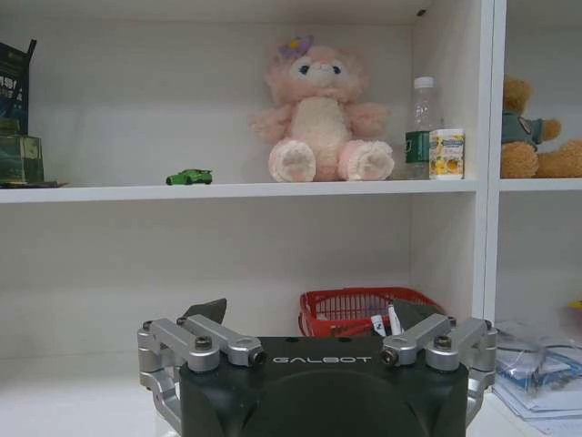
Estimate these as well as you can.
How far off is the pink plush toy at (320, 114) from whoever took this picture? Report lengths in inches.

24.2

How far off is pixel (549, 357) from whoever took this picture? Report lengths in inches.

24.8

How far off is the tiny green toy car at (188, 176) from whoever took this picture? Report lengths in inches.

21.0

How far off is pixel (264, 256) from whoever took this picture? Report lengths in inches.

30.1

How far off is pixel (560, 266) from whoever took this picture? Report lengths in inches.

32.7

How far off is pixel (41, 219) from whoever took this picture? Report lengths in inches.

28.2

